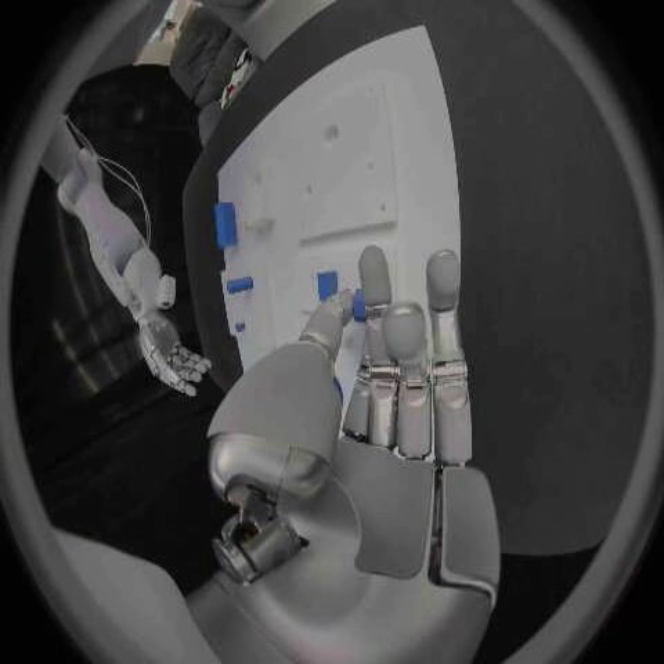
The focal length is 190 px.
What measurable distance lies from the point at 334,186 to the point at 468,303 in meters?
0.147

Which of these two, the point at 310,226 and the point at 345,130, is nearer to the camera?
the point at 345,130

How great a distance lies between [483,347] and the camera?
13.2 cm

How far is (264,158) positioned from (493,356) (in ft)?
1.001

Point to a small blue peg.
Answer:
(360, 306)

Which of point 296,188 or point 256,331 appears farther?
point 256,331

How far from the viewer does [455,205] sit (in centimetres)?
11.4

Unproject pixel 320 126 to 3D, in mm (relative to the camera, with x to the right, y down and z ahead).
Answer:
(-14, -173, 152)

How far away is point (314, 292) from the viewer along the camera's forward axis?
0.691 ft

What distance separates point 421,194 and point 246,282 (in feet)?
0.778

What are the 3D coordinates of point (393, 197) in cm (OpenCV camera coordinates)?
(4.8, -8.9, 13.4)

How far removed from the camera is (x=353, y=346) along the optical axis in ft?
0.668

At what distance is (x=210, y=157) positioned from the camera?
31.5 cm

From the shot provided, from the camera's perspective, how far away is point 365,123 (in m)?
0.128

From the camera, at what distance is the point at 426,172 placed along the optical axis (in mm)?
119

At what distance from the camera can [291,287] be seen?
23.6 centimetres

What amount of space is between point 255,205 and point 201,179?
0.355m

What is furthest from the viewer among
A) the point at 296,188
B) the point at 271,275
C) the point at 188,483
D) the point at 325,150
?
the point at 188,483
